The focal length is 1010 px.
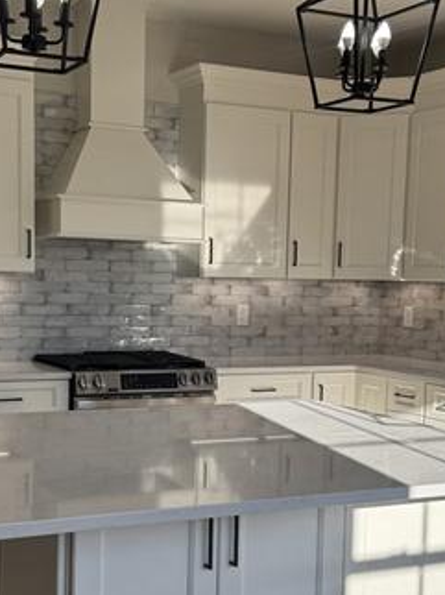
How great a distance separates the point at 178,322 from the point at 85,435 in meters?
2.87

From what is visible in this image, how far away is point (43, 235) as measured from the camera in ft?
16.8

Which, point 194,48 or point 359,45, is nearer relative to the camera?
point 359,45

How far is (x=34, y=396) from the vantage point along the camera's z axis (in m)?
4.69

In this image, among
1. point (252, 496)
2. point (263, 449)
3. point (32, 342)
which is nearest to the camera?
point (252, 496)

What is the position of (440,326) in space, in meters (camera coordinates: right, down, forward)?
(1.25, 0.17, 5.88)

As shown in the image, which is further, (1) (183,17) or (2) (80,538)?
(1) (183,17)

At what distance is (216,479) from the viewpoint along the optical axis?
2331 millimetres

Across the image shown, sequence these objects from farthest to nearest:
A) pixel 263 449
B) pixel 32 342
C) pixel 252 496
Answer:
pixel 32 342, pixel 263 449, pixel 252 496

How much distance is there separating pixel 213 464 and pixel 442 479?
21.9 inches

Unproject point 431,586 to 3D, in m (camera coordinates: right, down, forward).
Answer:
(0.58, 0.80, 2.76)

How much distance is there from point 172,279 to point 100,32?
1.37 meters

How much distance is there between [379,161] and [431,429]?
2874 mm

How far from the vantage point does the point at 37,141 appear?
526 centimetres

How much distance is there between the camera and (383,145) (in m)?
5.78

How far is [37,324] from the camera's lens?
531cm

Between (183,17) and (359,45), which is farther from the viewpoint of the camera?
(183,17)

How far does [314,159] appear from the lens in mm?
5747

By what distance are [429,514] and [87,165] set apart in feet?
9.53

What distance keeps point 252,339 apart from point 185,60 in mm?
1620

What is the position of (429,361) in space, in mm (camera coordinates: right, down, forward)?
(1202, 375, 5920)

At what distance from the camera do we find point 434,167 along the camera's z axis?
5.51m

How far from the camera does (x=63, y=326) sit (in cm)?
538
